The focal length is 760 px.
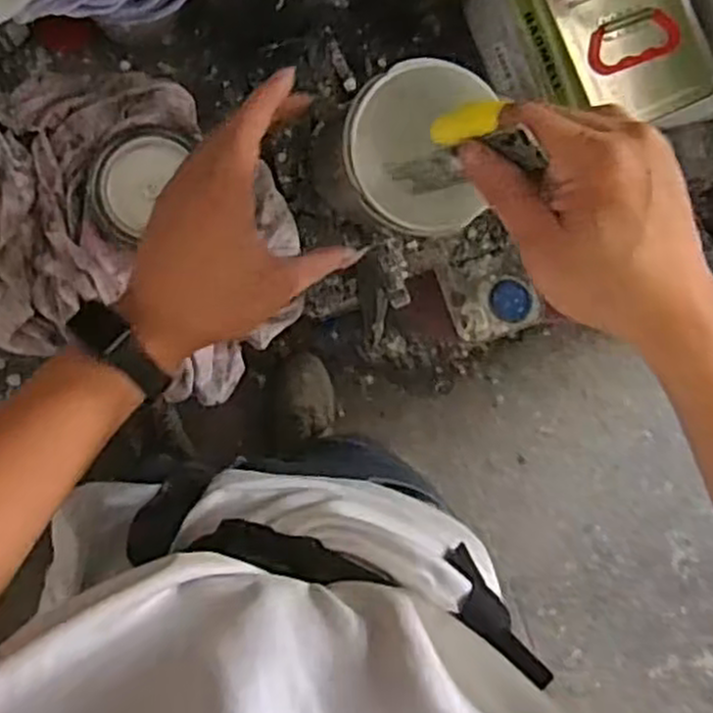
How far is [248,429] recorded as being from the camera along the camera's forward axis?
137.3 cm

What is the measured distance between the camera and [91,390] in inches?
15.71

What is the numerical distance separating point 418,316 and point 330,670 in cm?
112.2

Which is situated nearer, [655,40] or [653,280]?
[653,280]

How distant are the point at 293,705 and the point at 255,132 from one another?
268mm

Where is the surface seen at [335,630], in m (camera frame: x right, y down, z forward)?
(-0.011, 0.119, 0.363)

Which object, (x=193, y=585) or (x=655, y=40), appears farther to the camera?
(x=655, y=40)

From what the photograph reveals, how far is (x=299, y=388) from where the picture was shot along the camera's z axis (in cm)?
135.6

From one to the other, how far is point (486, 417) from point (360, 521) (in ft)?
3.462

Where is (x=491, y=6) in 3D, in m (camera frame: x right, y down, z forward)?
(0.119, -0.311, 0.645)

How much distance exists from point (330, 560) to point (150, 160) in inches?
13.86

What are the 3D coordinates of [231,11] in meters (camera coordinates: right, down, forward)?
(-0.117, -0.324, 0.667)

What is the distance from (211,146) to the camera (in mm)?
409

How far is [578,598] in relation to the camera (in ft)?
5.082

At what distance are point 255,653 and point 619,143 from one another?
0.854 ft

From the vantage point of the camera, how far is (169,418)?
1.265 m

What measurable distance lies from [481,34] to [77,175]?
38.7cm

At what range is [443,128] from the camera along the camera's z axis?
37.0 cm

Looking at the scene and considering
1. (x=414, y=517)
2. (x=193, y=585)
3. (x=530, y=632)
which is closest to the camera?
(x=193, y=585)

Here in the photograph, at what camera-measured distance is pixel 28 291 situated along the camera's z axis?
60.3 centimetres

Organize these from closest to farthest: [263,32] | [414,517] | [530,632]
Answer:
1. [414,517]
2. [263,32]
3. [530,632]

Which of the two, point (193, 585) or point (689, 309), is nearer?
point (689, 309)

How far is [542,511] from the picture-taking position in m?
1.510
